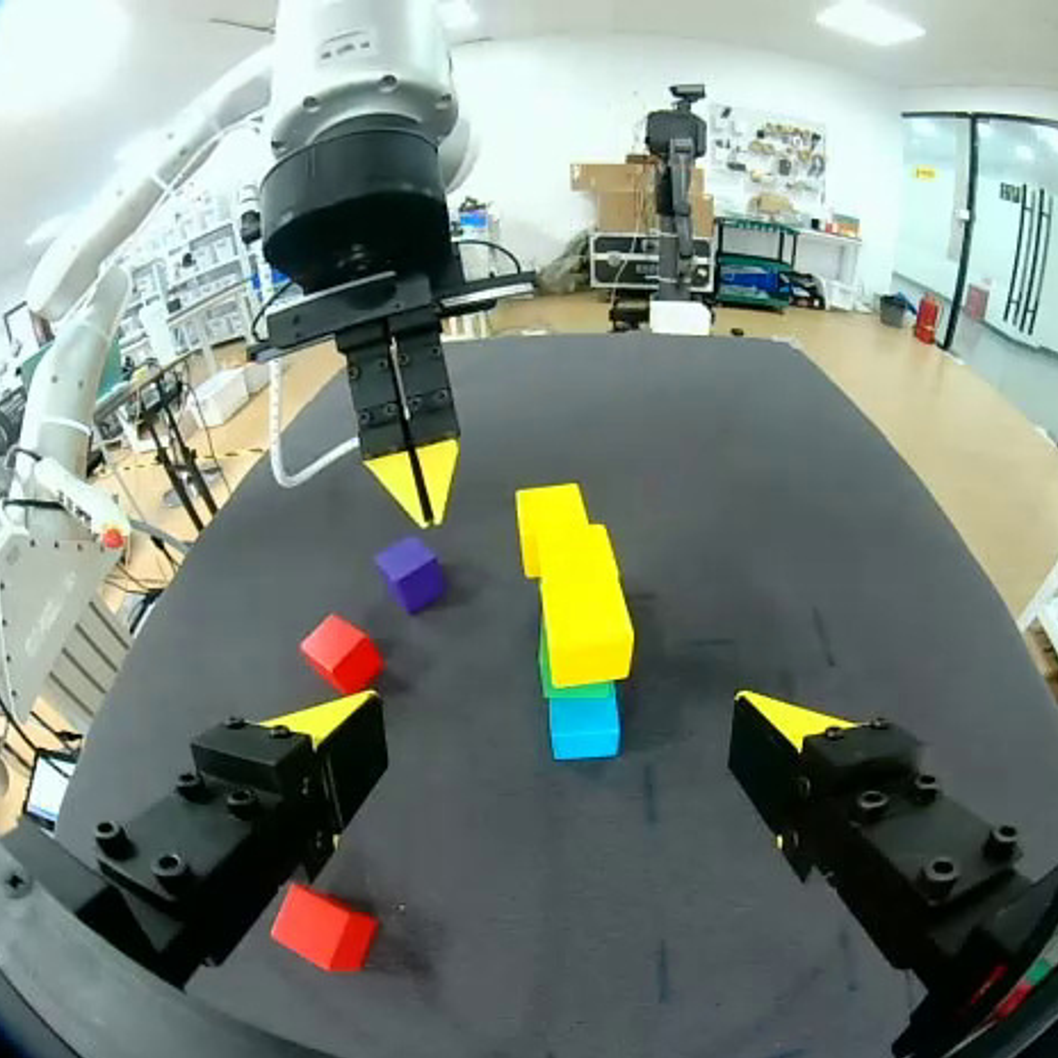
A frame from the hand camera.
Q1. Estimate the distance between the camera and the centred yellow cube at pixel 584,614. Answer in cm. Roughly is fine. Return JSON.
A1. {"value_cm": 17}

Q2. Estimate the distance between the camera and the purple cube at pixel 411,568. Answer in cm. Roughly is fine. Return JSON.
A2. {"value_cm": 27}

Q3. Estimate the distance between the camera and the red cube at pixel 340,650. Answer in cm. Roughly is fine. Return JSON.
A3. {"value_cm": 23}

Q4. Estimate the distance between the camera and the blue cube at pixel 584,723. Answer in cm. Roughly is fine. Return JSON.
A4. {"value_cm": 20}

